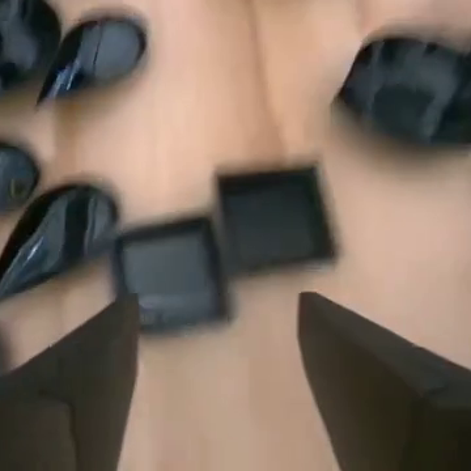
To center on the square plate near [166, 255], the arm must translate left.
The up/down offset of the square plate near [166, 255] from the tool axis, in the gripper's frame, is 3.6 centimeters down.
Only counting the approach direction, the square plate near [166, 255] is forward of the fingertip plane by 12.0 centimeters.
